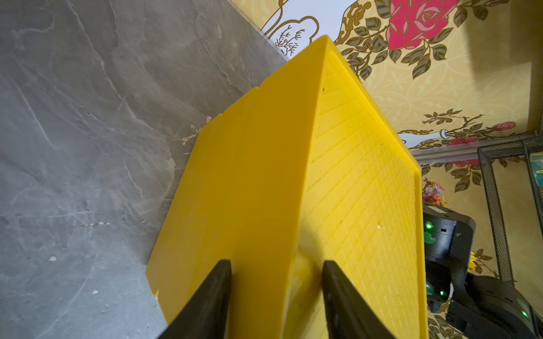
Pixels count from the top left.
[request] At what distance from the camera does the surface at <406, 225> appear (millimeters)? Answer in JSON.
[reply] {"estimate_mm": 178}
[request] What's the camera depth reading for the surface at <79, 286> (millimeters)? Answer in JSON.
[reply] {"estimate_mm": 186}
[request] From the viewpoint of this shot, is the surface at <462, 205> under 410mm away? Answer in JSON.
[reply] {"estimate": false}
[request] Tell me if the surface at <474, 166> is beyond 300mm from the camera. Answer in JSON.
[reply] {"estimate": true}
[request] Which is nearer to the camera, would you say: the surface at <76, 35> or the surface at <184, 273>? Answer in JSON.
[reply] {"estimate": "surface at <184, 273>"}
